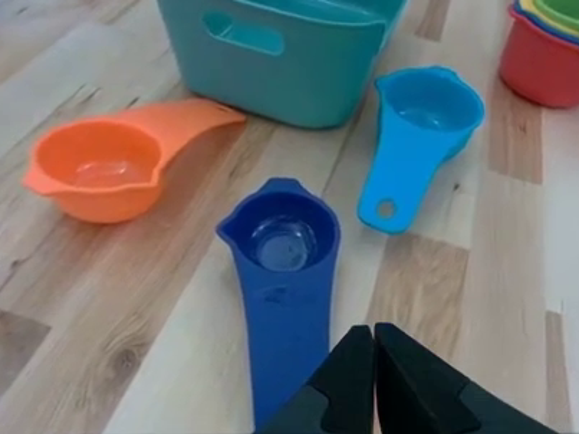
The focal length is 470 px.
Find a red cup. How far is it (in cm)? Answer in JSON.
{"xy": [552, 71], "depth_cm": 33.9}
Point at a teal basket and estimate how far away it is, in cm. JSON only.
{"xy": [275, 56], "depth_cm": 25.8}
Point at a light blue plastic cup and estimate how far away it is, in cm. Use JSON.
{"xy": [431, 107], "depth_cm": 31.5}
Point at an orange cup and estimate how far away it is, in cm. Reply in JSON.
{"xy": [102, 157], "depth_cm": 24.6}
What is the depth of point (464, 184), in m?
0.294
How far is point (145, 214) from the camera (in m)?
0.248
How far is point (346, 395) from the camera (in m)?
0.069
